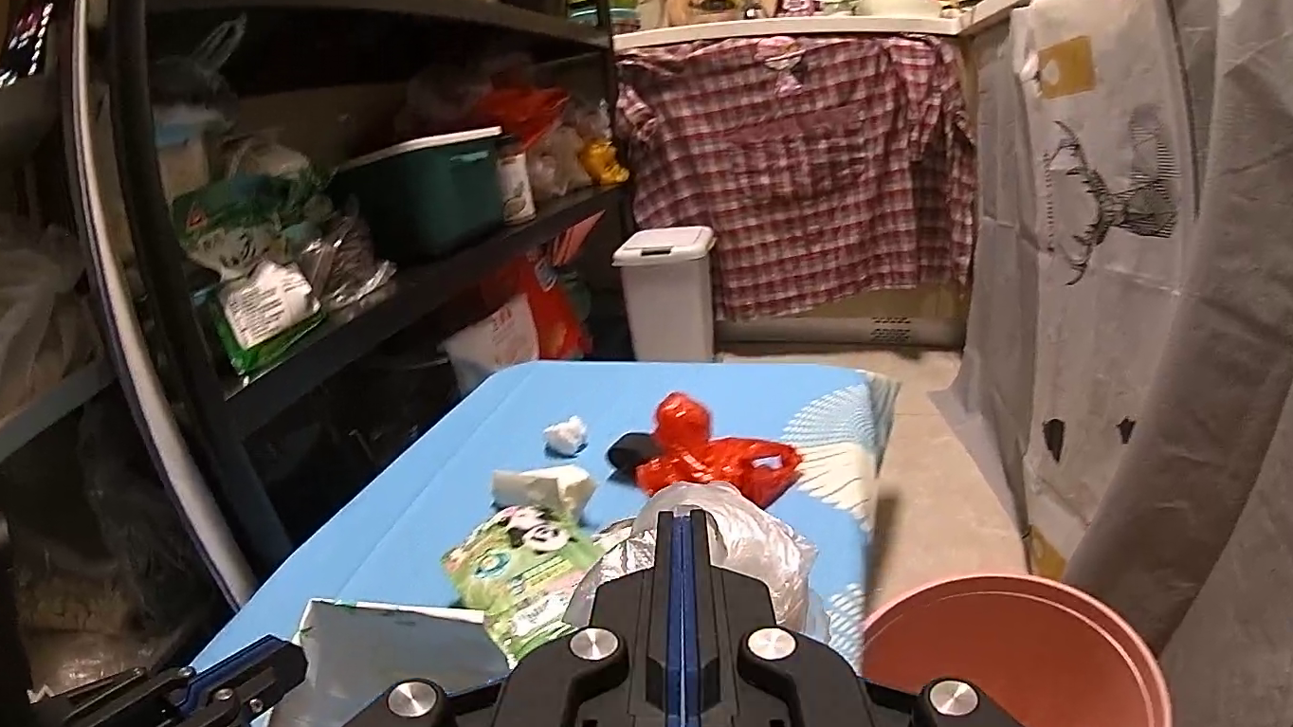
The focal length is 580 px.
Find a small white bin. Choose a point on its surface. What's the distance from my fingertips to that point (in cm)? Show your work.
Where the fingertips would meet: at (684, 549), depth ≈ 12.9 cm
Small white bin: at (666, 265), depth ≈ 118.6 cm
Forward = object depth - fingertip depth = 118.6 - 12.9 = 105.7 cm
Right of the fingertips ≈ -2.8 cm
Down from the fingertips ≈ -29.1 cm
Straight-line distance = sqrt(forward^2 + right^2 + down^2) = sqrt(105.7^2 + (-2.8)^2 + (-29.1)^2) = 109.7 cm
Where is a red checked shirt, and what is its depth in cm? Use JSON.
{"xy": [824, 159], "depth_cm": 121.6}
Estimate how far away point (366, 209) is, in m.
0.679
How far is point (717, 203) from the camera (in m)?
1.316
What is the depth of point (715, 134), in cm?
124.3
